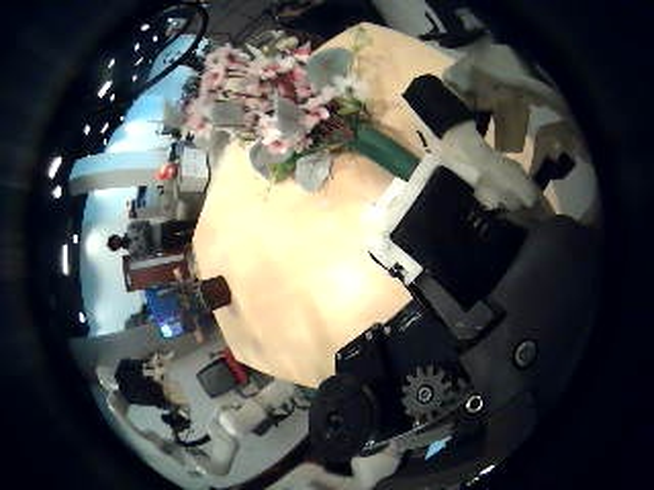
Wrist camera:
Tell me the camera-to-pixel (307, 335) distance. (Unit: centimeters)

about 29.6 centimeters

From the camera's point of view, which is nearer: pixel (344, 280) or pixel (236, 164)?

pixel (344, 280)

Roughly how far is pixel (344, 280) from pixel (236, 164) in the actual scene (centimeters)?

about 42.9 centimeters

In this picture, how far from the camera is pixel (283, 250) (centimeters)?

about 30.3 centimeters

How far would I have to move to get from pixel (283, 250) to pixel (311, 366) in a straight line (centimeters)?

about 28.9 centimeters

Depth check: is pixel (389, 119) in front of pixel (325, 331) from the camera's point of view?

yes

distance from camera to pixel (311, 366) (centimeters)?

about 30.5 centimeters

